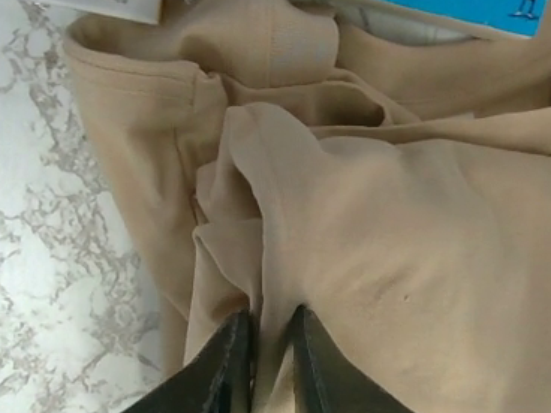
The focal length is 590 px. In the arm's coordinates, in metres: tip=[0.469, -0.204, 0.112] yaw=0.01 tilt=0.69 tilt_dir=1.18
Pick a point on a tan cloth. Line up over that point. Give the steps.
Tan cloth: at (479, 205)
Where the gripper would land: (269, 324)
Gap right in the picture ≈ 0.078 m
Gap up in the picture ≈ 0.022 m
Picture right, in the arm's axes = (cos(yaw), sin(yaw)) = (cos(0.01), sin(0.01)) = (1.000, 0.010)
Picture up, in the arm's axes = (-sin(yaw), cos(yaw)) = (-0.010, 1.000)
Move = gap right × picture right + gap up × picture up = 0.078 × (1.000, 0.010) + 0.022 × (-0.010, 1.000) = (0.078, 0.023) m
Goal = tip + move = (0.469, -0.204) + (0.078, 0.023) = (0.547, -0.181) m
Distance to move = √(0.078² + 0.023²) = 0.081 m
Lined up before the move (within 0.02 m)? 0.081 ≥ 0.02, so no
